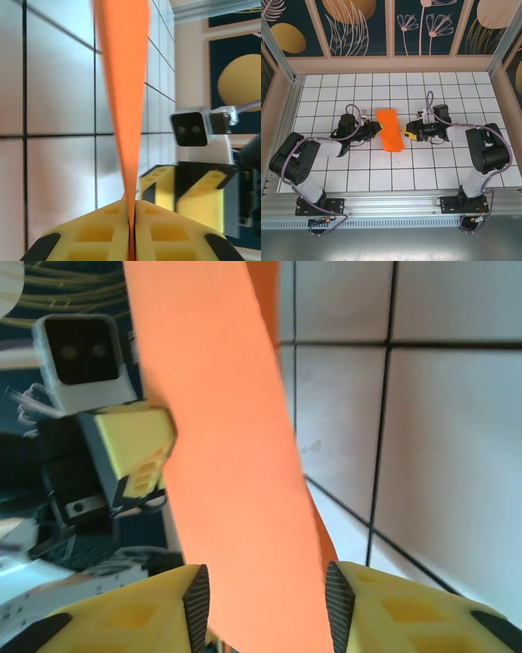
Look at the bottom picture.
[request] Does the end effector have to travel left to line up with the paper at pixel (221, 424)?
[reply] Yes.
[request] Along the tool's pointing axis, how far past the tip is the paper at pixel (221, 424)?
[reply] 57 mm or so.
